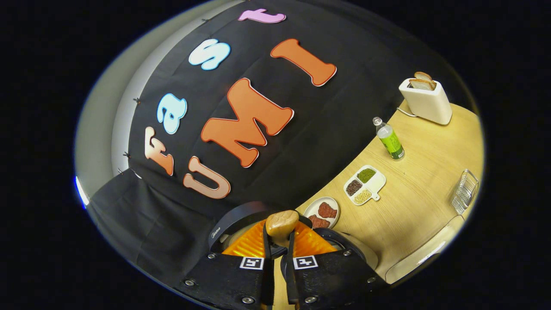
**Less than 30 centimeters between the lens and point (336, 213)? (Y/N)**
N

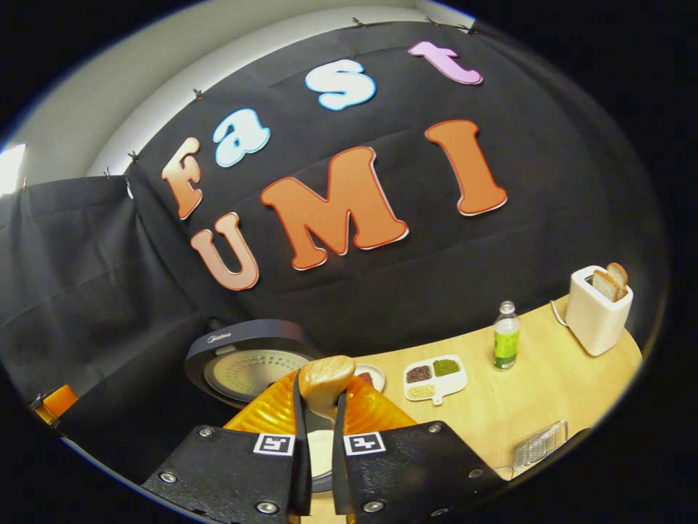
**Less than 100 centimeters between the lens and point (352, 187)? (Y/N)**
Y

